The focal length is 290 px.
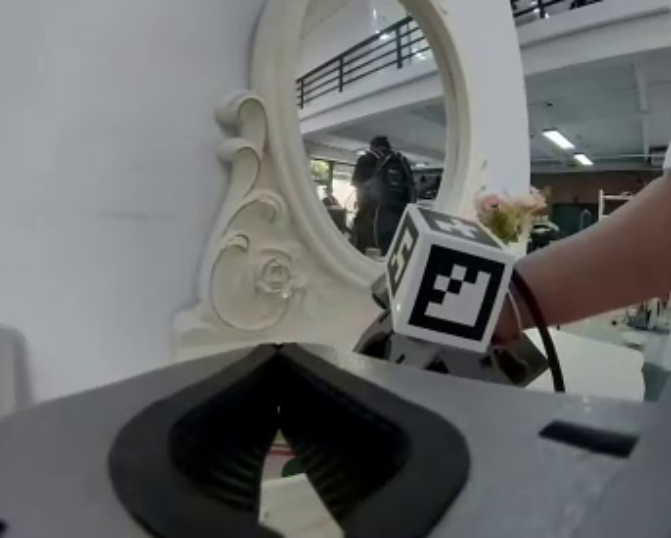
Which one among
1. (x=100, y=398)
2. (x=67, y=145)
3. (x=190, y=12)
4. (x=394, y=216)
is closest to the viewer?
(x=100, y=398)

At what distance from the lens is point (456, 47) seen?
0.559 m

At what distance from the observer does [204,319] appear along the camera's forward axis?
0.355 meters

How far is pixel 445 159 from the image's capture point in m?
0.665

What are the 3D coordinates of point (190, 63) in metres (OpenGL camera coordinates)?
(-0.182, 0.265, -0.292)

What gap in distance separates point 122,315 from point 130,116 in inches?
10.13

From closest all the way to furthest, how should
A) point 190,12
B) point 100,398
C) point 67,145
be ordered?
point 100,398 → point 67,145 → point 190,12

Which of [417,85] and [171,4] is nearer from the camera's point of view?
[171,4]

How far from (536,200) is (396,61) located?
0.487 metres

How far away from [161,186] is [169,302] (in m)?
0.154

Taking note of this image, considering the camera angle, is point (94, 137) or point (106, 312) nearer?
point (94, 137)

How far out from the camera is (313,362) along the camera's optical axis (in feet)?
0.334

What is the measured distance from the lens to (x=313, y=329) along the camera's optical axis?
46.9 cm

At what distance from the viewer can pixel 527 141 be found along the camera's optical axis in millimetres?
974

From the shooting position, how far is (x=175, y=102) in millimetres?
296

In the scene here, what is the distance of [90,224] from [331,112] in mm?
388

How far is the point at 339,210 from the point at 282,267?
0.145 metres

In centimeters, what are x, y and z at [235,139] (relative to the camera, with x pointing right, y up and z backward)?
(-12.0, 15.8, -32.4)

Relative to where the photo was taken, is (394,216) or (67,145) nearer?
(67,145)

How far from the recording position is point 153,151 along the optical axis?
0.297 metres

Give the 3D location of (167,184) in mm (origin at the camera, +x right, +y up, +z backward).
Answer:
(-209, 100, -319)

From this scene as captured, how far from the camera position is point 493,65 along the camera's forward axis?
728 millimetres

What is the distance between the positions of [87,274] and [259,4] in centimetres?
45.8
